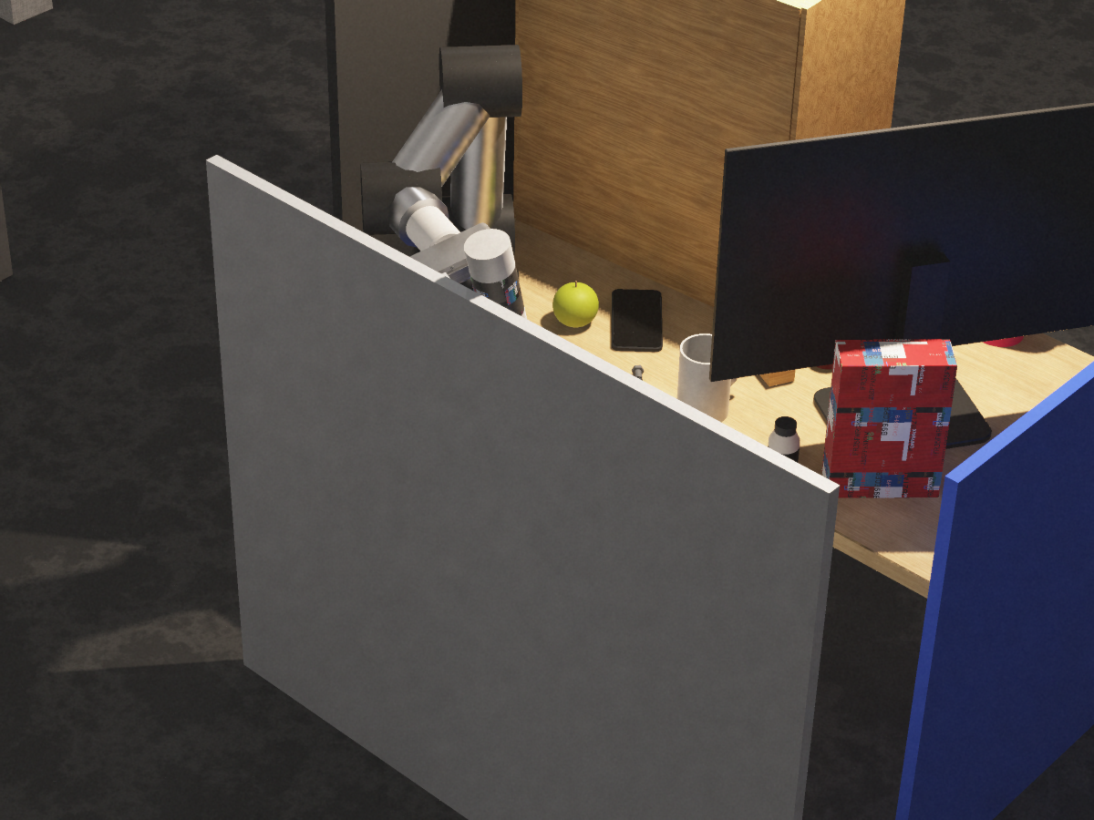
### Tell me the distance between the phone at (636, 320) and the box at (889, 417). (in m)
about 0.53 m

### For this image, determine the depth of the monitor at (905, 242). (in m)
about 3.30 m

### From the monitor at (905, 242), how far is point (368, 121) in m?
about 0.86 m

### Estimate how far from the lens the box at (889, 417) is. (in m)
about 3.26 m

### Distance of the phone at (636, 320) from the lens in m?
about 3.66 m

### Let me know the depth of point (654, 338). (in m)
about 3.62 m

